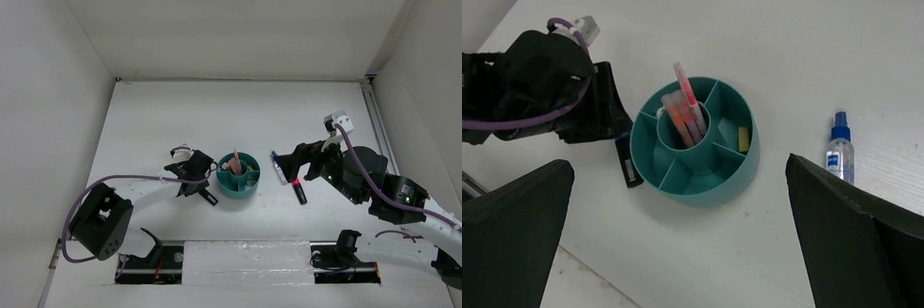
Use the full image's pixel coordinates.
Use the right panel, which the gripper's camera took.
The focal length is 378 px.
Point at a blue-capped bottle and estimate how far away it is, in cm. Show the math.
Position in the image: (841, 154)
Edge pixels: (827, 147), (853, 147)
Apparent size = 853 − 827 = 26 px
Physical size ≈ 2.9 cm
Distance = focal length × physical size ÷ apparent size = 378 × 2.9 ÷ 26 = 42.2 cm
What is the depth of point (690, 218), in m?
0.49
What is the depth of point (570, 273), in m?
0.50
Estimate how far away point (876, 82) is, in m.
0.49
